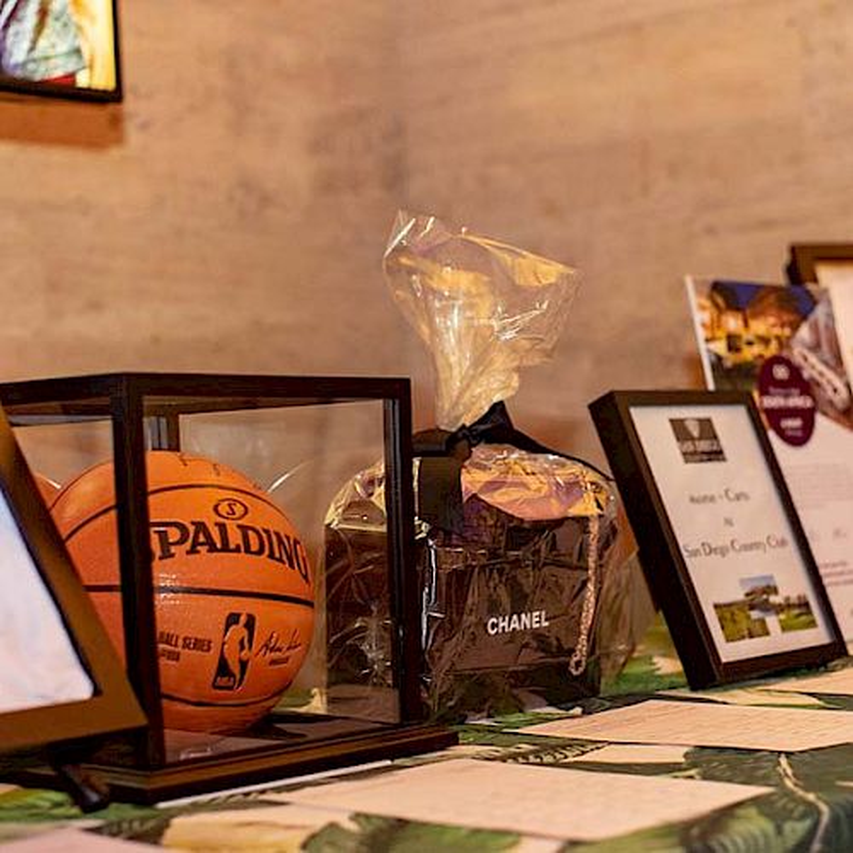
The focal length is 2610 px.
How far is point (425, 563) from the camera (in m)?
2.198
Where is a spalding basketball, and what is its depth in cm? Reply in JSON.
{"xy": [202, 584], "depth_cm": 198.9}
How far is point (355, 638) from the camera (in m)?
2.207
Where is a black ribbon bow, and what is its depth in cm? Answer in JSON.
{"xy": [452, 461], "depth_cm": 222.2}
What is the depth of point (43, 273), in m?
2.876
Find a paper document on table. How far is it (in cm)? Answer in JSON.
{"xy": [529, 797], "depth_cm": 186.7}
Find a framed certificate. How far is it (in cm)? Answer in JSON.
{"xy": [717, 534], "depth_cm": 246.4}
